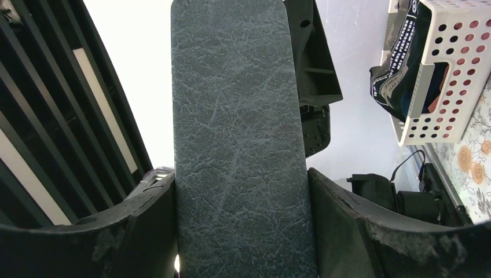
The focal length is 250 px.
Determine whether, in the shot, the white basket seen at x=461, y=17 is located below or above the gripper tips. Above
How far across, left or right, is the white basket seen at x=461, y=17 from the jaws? Right by 246 mm
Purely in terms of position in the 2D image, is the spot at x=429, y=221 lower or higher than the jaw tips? Lower
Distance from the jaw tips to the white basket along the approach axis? 211 mm
